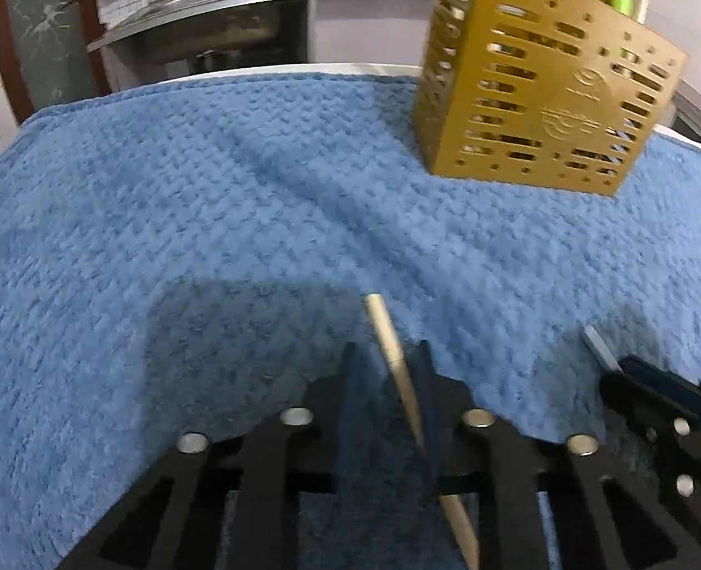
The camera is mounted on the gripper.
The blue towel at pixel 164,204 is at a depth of 17 centimeters.
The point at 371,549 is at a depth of 9 centimeters.
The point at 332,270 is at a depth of 15 centimeters.
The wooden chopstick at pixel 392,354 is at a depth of 13 centimeters.
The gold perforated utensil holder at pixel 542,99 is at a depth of 14 centimeters.
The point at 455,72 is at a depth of 14 centimeters.
